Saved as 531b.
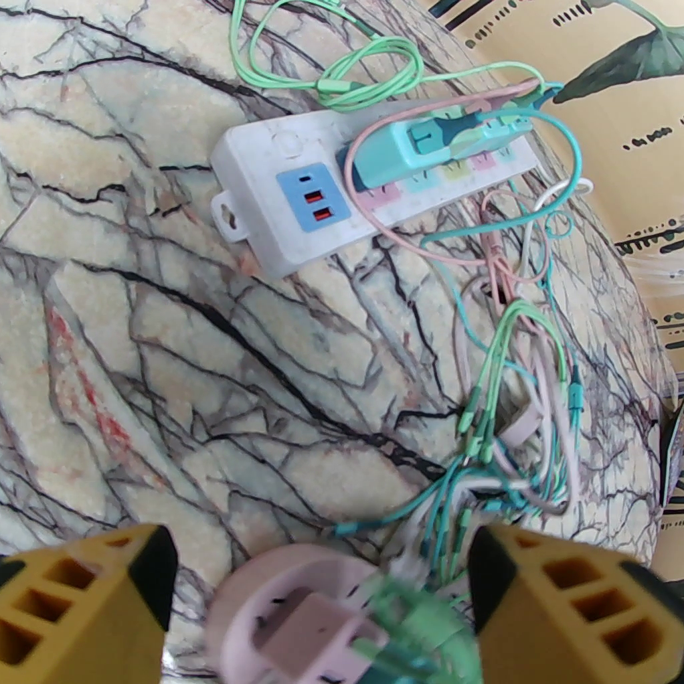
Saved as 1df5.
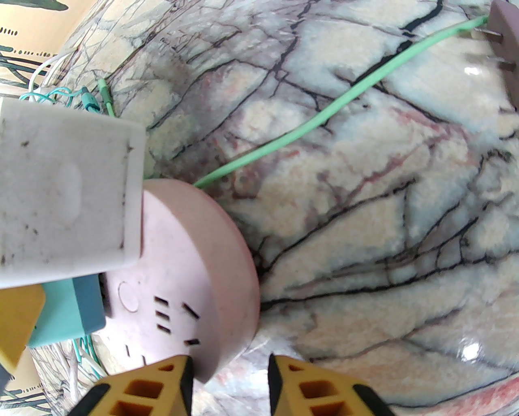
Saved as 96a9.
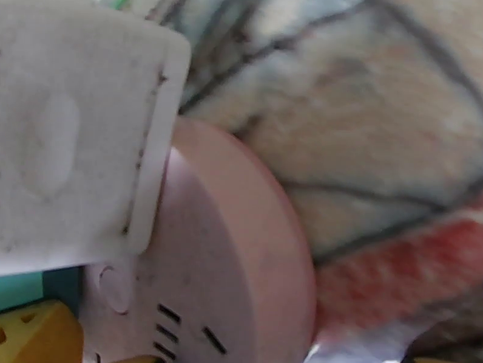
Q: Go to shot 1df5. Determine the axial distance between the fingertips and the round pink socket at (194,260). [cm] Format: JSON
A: {"answer_cm": 0.9}
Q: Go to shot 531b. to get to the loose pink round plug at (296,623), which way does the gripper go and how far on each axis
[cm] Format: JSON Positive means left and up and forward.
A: {"left_cm": 0.7, "up_cm": -10.3, "forward_cm": 2.5}
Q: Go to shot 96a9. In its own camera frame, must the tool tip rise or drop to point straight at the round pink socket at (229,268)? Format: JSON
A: {"answer": "up"}
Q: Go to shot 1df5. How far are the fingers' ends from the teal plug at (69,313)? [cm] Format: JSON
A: {"answer_cm": 7.2}
